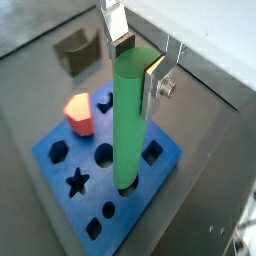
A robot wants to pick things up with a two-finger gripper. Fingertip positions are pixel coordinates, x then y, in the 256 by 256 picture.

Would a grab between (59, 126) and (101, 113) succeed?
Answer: Yes

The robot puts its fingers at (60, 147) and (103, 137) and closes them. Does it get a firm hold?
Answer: No

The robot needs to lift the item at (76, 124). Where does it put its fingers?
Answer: [[64, 127], [97, 112]]

